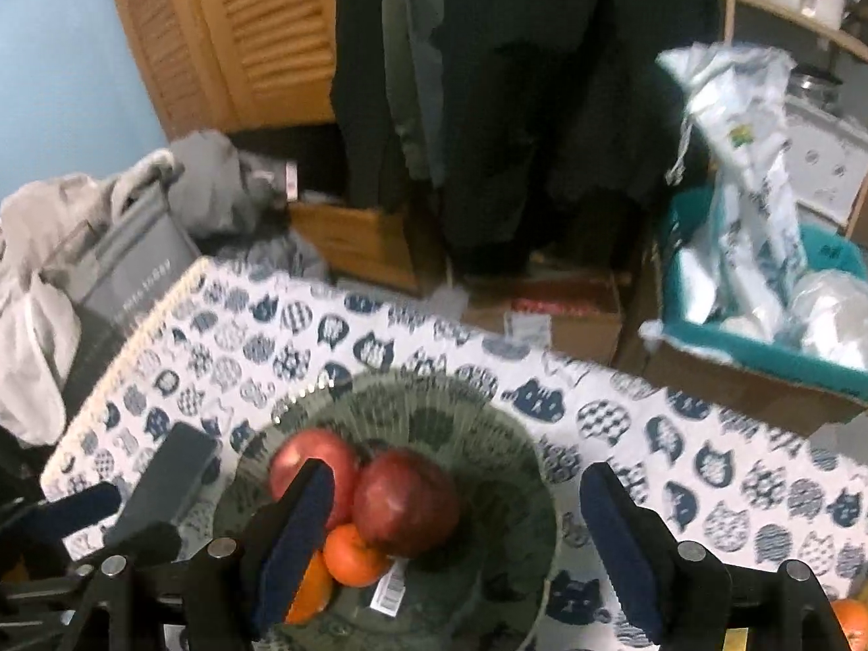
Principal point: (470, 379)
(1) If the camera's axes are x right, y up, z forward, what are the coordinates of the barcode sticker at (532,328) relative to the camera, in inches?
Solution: (5.0, 2.3, 25.5)
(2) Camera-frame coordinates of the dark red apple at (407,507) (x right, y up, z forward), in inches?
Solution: (-1.0, -3.2, 8.7)
